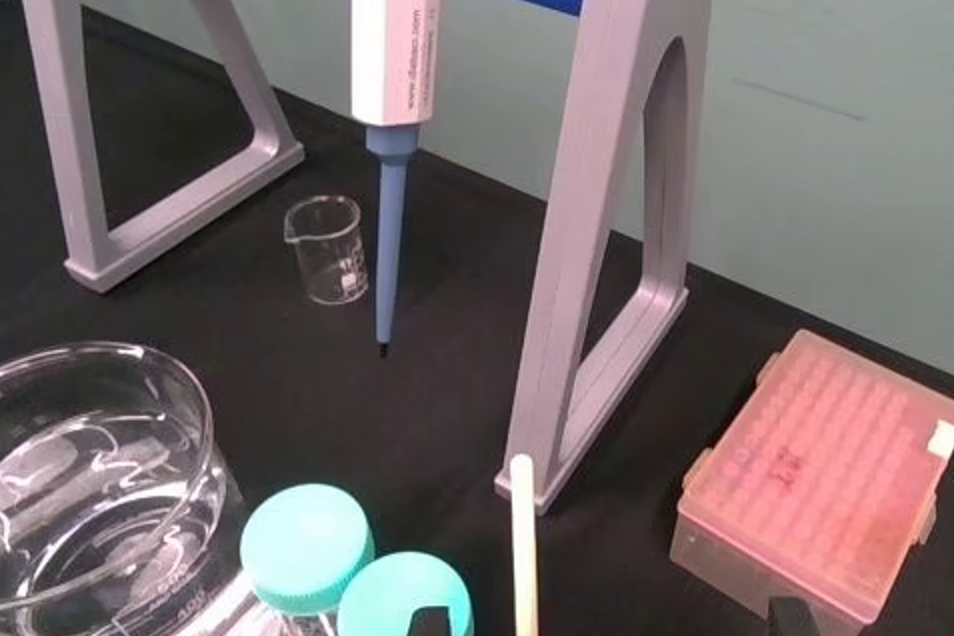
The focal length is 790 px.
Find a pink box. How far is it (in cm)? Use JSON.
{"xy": [811, 499], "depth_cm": 31.5}
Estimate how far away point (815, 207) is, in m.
0.732
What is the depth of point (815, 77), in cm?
65.2
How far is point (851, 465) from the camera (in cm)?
32.6
